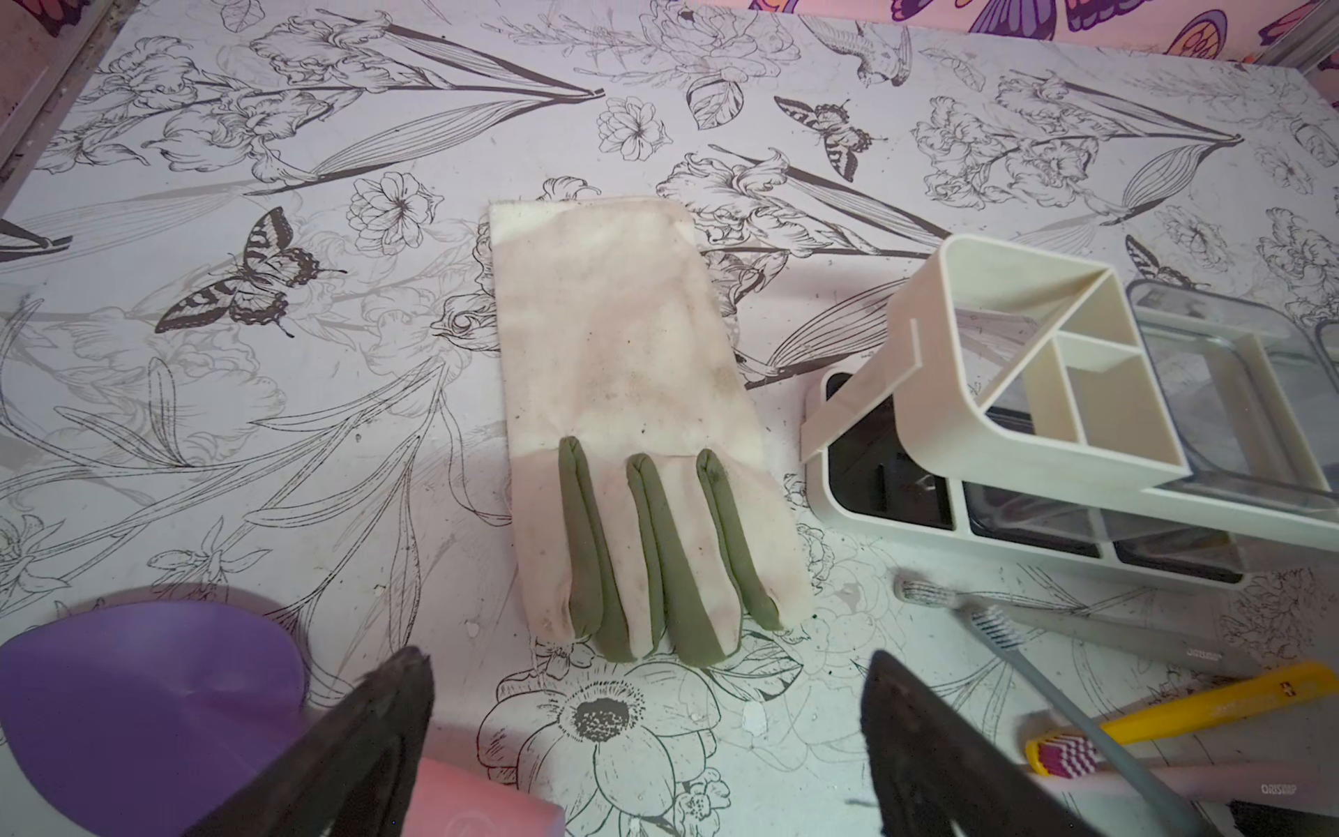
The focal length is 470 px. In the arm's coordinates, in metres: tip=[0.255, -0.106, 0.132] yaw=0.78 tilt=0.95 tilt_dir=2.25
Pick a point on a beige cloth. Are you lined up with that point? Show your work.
Beige cloth: pixel (624, 361)
Going straight down, the gripper lands at: (609, 672)
Gap right in the image: about 0.001 m
Gap up in the image: about 0.139 m
Image right, in the arm's axes = (cos(yaw), sin(yaw)) = (cos(0.78), sin(0.78)) = (0.711, 0.703)
Image up, in the arm's axes = (-sin(yaw), cos(yaw)) = (-0.703, 0.711)
Move = gap right * image right + gap up * image up = 0.001 * (0.711, 0.703) + 0.139 * (-0.703, 0.711) = (-0.097, 0.100) m
New position = tip + move = (0.255, -0.106) + (-0.097, 0.100) = (0.158, -0.006) m
Distance to move = sqrt((-0.097)^2 + 0.100^2) = 0.139 m
Lined up (within 0.02 m)? 0.139 >= 0.02, so no
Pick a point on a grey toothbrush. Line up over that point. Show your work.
Grey toothbrush: pixel (1045, 680)
Going straight down, the gripper lands at: (609, 672)
Gap right in the image: about 0.207 m
Gap up in the image: about -0.004 m
Image right, in the arm's axes = (cos(yaw), sin(yaw)) = (cos(0.78), sin(0.78)) = (0.711, 0.703)
Image up, in the arm's axes = (-sin(yaw), cos(yaw)) = (-0.703, 0.711)
Move = gap right * image right + gap up * image up = 0.207 * (0.711, 0.703) + (-0.004) * (-0.703, 0.711) = (0.150, 0.143) m
New position = tip + move = (0.255, -0.106) + (0.150, 0.143) = (0.405, 0.037) m
Distance to move = sqrt(0.150^2 + 0.143^2) = 0.207 m
Already lined up (within 0.02 m)? 0.207 >= 0.02, so no
